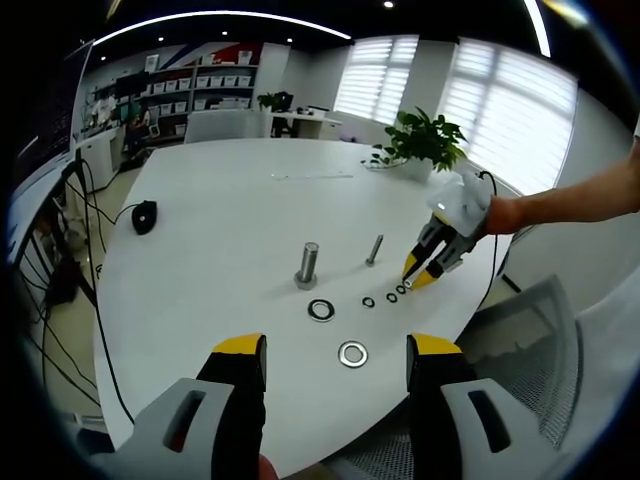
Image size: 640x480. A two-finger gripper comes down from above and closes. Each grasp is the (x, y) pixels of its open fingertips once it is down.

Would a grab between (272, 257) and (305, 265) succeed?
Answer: No

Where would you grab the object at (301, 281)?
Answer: [[289, 267], [327, 263]]

